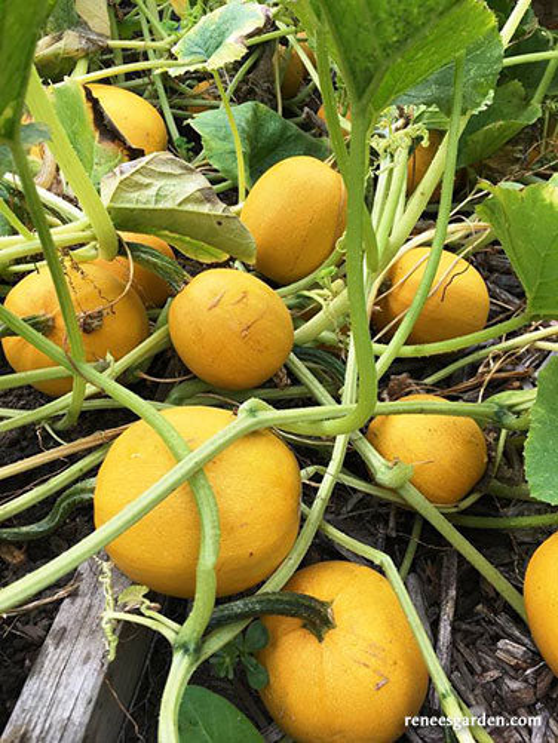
> What's the range from the camera to the small green leaf at [175, 208]? Give it in cm. Round it. Digits only.
90
> How far away does the spot at pixel [356, 64] sit from the point where this was shot? Give it in cm. Round it. Digits only.
61
> Less than 52 cm from the camera: is that where the yellow squash at [175, 519] is? Yes or no?
no
